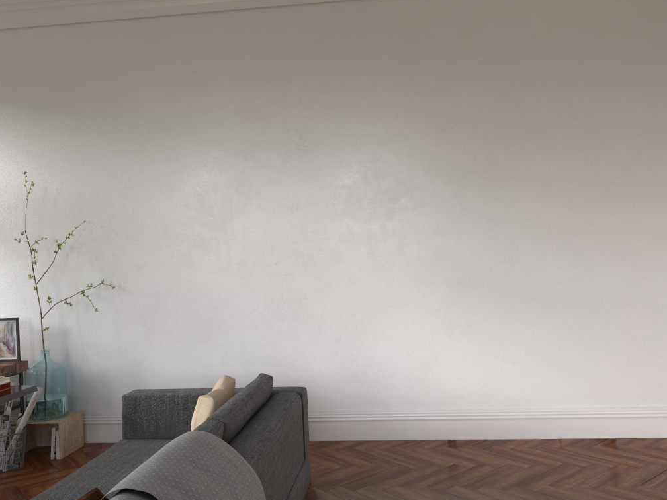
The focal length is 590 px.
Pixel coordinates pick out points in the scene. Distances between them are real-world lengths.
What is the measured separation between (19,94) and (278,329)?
3.09 metres

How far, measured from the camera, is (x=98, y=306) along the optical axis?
16.7ft

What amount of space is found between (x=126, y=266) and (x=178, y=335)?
757 mm

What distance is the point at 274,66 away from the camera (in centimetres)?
498

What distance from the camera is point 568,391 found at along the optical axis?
468 cm

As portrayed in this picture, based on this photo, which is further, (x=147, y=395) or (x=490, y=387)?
(x=490, y=387)

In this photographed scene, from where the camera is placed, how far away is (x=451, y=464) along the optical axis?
417 cm

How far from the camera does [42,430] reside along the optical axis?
5.01 m

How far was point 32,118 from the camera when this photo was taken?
5197 mm

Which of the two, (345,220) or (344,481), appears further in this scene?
(345,220)

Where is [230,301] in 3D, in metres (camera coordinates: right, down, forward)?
(-0.88, 0.44, 4.98)

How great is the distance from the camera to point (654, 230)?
4.64 metres

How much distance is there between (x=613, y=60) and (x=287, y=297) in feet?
10.7

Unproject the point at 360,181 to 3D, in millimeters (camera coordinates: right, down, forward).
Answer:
(228, -568, 4888)

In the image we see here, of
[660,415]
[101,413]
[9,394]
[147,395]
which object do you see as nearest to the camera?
[9,394]

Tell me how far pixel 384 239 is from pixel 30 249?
2962 mm

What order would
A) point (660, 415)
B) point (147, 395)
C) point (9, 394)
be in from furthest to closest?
1. point (660, 415)
2. point (147, 395)
3. point (9, 394)

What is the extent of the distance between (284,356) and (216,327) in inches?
25.2

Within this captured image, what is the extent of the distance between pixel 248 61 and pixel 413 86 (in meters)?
1.41

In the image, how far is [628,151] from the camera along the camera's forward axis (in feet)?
15.3

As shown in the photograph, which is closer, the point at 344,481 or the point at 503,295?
the point at 344,481

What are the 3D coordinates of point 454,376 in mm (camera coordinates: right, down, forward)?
(988, 1038, 4778)

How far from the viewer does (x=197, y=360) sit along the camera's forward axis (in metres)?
5.00
